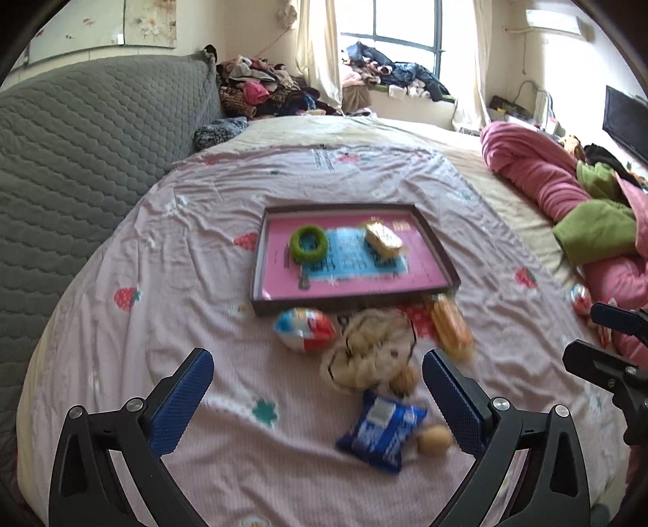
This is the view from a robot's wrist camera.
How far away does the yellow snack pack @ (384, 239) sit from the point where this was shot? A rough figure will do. 40 centimetres
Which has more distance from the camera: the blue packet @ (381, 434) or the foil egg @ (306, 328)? the foil egg
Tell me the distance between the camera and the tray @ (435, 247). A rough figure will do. 41 centimetres
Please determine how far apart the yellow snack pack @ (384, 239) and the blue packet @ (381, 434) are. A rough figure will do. 29 centimetres
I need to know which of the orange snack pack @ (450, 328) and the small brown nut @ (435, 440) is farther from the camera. the orange snack pack
